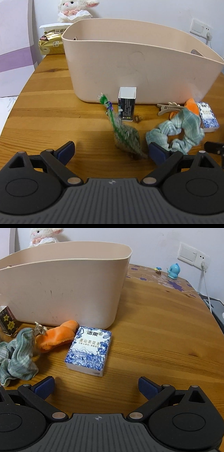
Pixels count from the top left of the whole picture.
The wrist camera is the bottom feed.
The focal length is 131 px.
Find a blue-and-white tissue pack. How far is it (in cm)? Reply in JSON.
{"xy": [89, 350], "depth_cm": 15.7}
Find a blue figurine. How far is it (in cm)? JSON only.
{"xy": [173, 271], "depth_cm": 38.9}
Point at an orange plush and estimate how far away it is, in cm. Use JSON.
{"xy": [57, 336], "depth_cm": 15.8}
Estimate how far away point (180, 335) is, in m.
0.21
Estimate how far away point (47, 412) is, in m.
0.06
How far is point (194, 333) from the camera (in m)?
0.22
